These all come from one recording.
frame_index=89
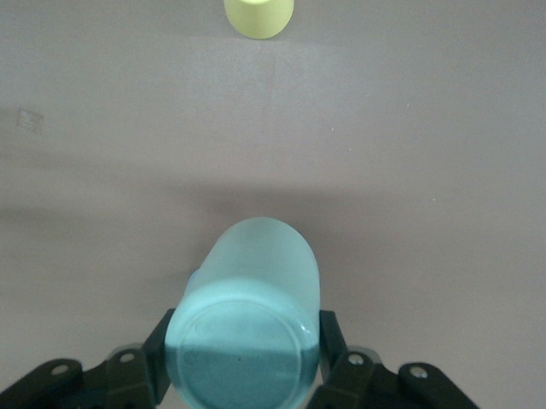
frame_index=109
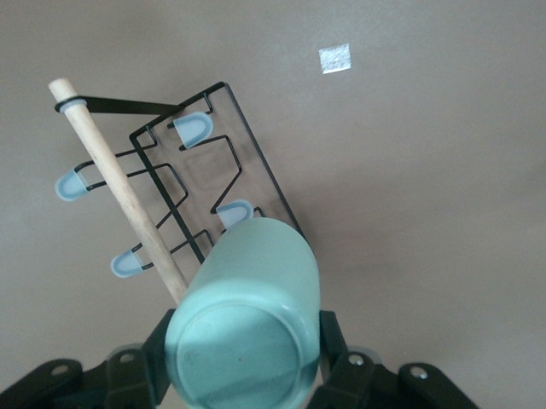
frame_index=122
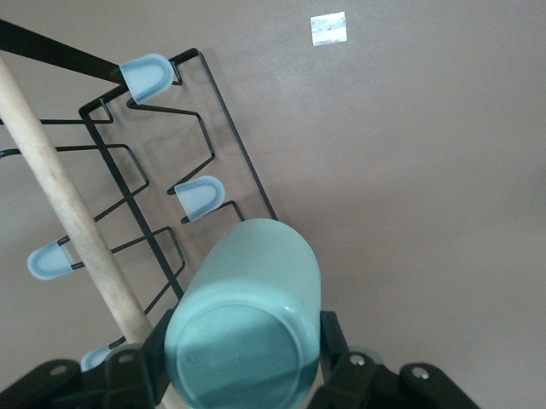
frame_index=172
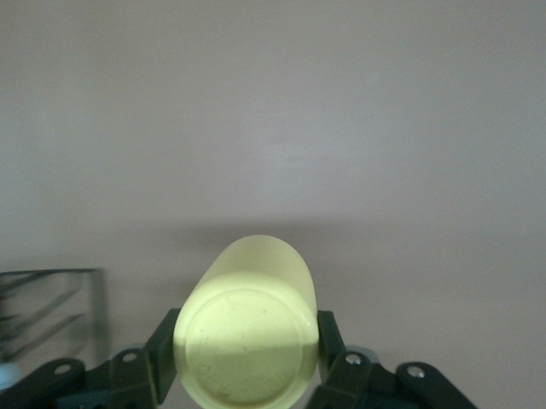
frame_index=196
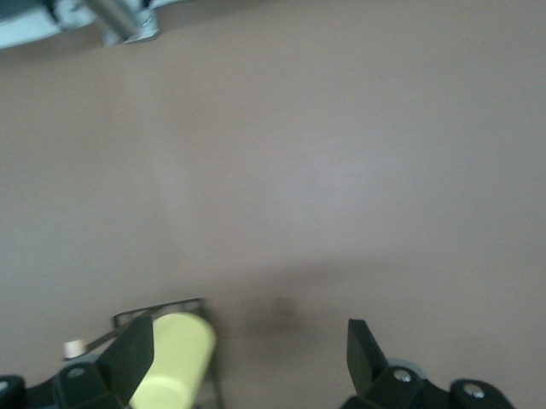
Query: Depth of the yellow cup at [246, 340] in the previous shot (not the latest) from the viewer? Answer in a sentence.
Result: The distance between the lens and the yellow cup at [246, 340] in the previous shot (not the latest) is 12 cm.
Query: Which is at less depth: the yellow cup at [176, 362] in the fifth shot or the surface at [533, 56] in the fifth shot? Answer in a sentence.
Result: Of the two, the yellow cup at [176, 362] in the fifth shot and the surface at [533, 56] in the fifth shot, the one nearest the camera is the yellow cup at [176, 362] in the fifth shot.
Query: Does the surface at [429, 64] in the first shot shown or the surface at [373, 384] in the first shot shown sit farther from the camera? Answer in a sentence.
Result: Comparing how far the surface at [429, 64] in the first shot shown and the surface at [373, 384] in the first shot shown are from the camera, the farther is the surface at [429, 64] in the first shot shown.
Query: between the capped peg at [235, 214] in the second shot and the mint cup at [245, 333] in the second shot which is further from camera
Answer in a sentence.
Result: From the camera's viewpoint, the farther of the capped peg at [235, 214] in the second shot and the mint cup at [245, 333] in the second shot is the capped peg.
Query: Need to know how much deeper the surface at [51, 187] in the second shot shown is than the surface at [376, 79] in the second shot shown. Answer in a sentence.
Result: From the viewpoint, the surface at [51, 187] in the second shot shown is farther than the surface at [376, 79] in the second shot shown by approximately 8 cm.
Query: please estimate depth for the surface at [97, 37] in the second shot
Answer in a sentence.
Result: The surface at [97, 37] in the second shot appears at a camera distance of 36 cm.
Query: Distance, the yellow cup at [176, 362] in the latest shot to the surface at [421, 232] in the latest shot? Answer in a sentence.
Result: In the real scene, the yellow cup at [176, 362] in the latest shot and the surface at [421, 232] in the latest shot are separated by 33 cm, point to point.
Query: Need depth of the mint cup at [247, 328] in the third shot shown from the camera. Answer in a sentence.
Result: Measured from the camera, the mint cup at [247, 328] in the third shot shown is 12 cm away.
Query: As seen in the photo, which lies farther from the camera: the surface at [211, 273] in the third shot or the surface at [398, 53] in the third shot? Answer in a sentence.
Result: From the camera's viewpoint, the farther of the surface at [211, 273] in the third shot and the surface at [398, 53] in the third shot is the surface at [398, 53] in the third shot.
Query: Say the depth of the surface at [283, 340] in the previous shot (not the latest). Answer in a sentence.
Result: From the lens, the surface at [283, 340] in the previous shot (not the latest) is about 12 cm away.
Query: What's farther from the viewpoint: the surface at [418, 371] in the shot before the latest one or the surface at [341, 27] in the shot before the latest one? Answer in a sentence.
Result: Of the surface at [418, 371] in the shot before the latest one and the surface at [341, 27] in the shot before the latest one, the camera is farther from the surface at [341, 27] in the shot before the latest one.
